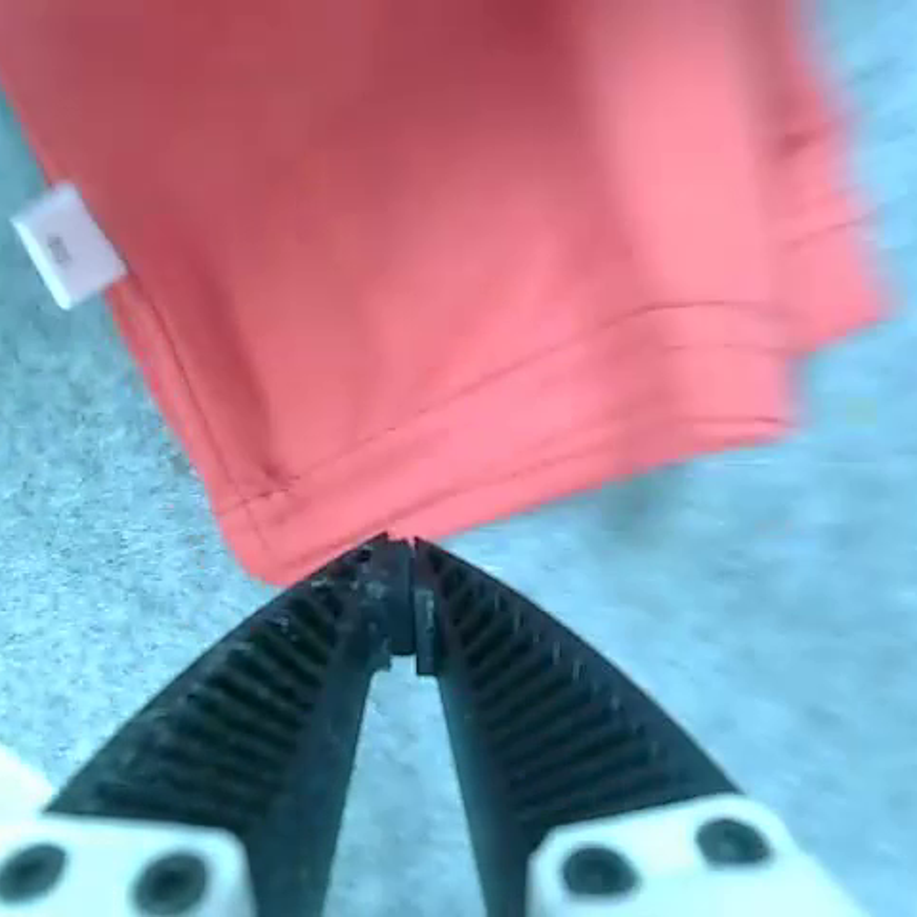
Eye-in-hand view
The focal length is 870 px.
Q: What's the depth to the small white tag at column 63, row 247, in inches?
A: 6.9 inches
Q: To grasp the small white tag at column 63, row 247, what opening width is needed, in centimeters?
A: 1.5 centimeters
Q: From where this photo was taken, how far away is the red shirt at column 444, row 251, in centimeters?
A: 18.4 centimeters
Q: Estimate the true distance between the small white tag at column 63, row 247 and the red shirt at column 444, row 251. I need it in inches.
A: 3.0 inches
